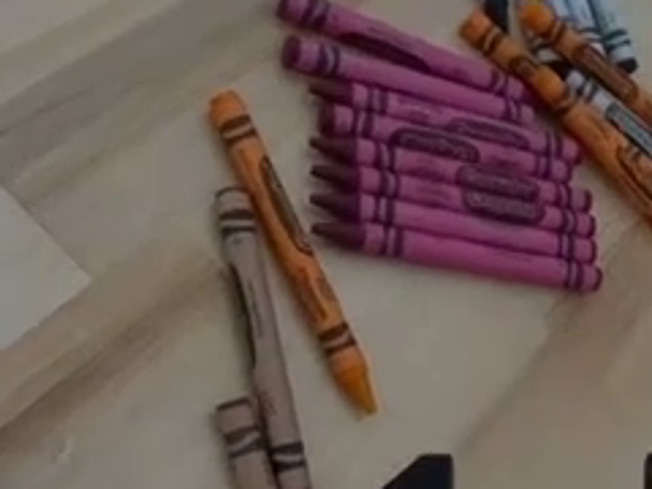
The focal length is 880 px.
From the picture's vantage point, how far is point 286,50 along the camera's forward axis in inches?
10.16

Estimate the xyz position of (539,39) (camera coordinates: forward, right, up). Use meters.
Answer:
(0.292, 0.071, 0.068)

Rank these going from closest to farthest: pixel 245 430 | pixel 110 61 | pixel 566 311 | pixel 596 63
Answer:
pixel 245 430
pixel 110 61
pixel 566 311
pixel 596 63

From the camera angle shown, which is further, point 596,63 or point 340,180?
point 596,63

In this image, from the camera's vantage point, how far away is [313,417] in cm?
22.6

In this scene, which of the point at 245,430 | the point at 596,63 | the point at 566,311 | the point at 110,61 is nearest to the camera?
the point at 245,430

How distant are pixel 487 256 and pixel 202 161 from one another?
83 mm

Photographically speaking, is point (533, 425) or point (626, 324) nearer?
point (533, 425)

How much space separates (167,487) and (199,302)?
0.151 feet

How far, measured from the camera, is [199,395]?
219 mm

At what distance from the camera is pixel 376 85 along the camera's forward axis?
26.4cm

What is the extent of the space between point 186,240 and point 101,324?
0.03 metres

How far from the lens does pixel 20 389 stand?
0.21 m

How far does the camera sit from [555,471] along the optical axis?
24.4cm

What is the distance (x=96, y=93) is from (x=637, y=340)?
0.17 m

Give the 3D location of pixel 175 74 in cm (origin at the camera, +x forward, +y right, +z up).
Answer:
(24.8, -3.8, 4.4)

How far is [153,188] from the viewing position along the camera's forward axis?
0.23 m

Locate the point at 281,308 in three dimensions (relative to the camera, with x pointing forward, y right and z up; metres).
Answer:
(0.235, -0.011, -0.017)

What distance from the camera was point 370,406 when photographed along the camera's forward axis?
228mm

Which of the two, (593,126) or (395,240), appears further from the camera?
(593,126)

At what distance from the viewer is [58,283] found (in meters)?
0.22

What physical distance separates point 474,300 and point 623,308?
0.184 feet

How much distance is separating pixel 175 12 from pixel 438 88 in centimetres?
7.7
